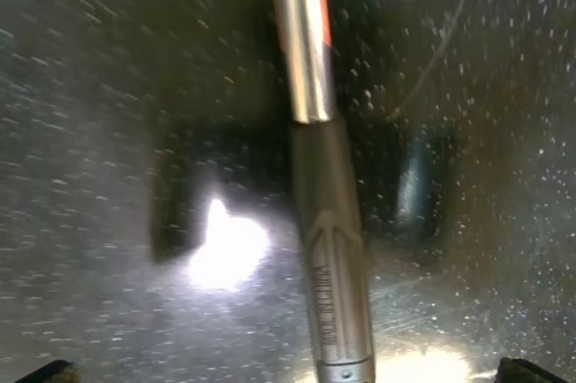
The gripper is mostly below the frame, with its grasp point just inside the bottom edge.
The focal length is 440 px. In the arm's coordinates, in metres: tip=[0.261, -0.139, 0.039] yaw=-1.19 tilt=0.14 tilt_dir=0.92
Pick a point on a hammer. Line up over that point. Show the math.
Hammer: pixel (323, 256)
Where the gripper would land: (300, 288)
Offset right in the picture: about 0.006 m
Offset up in the picture: about 0.018 m
Picture right, in the arm's axes = (cos(yaw), sin(yaw)) = (cos(-1.19), sin(-1.19)) = (0.372, -0.928)
Picture up, in the arm's axes = (-sin(yaw), cos(yaw)) = (0.928, 0.372)
Move = offset right * picture right + offset up * picture up = 0.006 * (0.372, -0.928) + 0.018 * (0.928, 0.372) = (0.019, 0.001) m
Goal = tip + move = (0.261, -0.139) + (0.019, 0.001) = (0.280, -0.138) m
Distance to move = sqrt(0.019^2 + 0.001^2) = 0.019 m
Lined up before the move (within 0.02 m)? 0.019 < 0.02, so yes
